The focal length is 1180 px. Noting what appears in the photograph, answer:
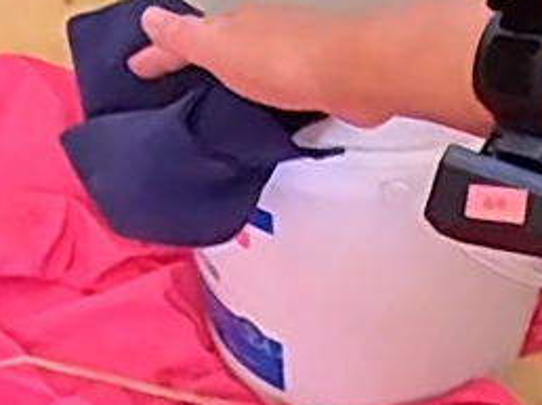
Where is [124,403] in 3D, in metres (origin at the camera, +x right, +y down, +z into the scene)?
(-0.105, 0.145, 0.847)

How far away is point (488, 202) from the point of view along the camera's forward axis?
17.04 inches

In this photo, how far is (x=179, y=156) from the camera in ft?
1.908

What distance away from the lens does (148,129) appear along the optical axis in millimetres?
606

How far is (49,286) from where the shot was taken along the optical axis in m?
0.930

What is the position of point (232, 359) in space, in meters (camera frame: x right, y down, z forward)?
(-0.029, 0.116, 0.868)

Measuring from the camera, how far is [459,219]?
44.3 centimetres

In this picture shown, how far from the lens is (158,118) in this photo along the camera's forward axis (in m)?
0.606

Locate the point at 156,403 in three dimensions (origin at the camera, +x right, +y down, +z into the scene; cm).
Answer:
(-8.3, 14.6, 85.5)

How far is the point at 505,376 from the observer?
0.865 m

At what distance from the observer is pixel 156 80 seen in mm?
614

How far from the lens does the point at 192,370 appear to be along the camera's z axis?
0.869 meters
